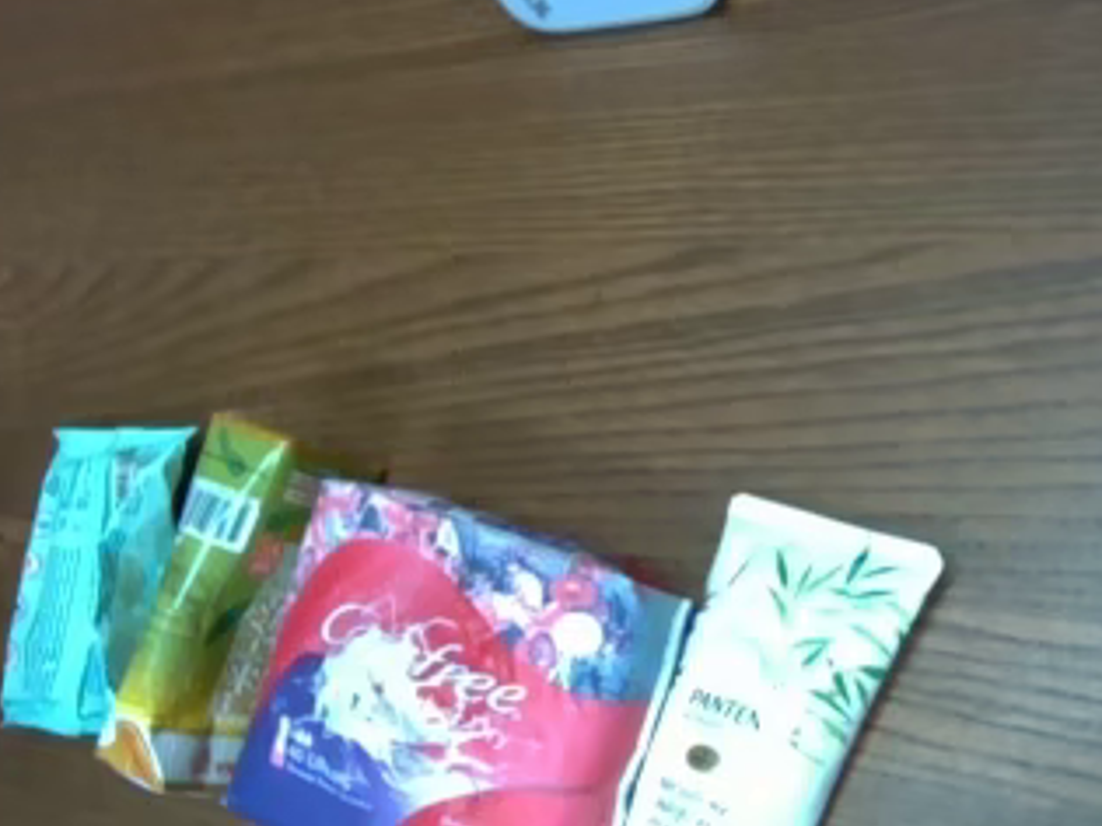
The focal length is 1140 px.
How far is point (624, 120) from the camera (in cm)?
42.7
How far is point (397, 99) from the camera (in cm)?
47.4
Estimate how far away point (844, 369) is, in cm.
37.6
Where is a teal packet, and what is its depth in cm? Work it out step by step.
Location: (103, 530)
Opposite edges: (57, 731), (127, 428)
Apparent size = sqrt((127 - 57)^2 + (731 - 428)^2) = 311 px
Real size: about 12.7 cm
Distance from the camera = focal length * real size / apparent size = 1140 * 12.7 / 311 = 46.6 cm
